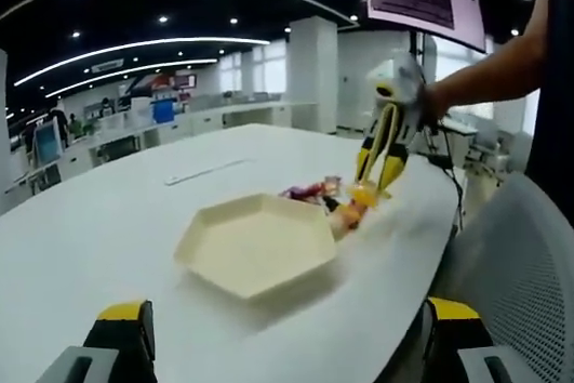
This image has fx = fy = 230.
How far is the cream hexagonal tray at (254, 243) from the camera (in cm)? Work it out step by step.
Actual span ~ 20.2 cm
Opposite edges: (184, 265), (328, 224)
Span in pixels = sqrt((328 - 184)**2 + (265 - 224)**2) = 150 px
Distance = focal length * actual span / span in pixels = 230 * 20.2 / 150 = 31.0 cm
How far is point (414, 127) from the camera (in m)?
0.270
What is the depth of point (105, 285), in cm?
23.6
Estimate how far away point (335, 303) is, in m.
0.231
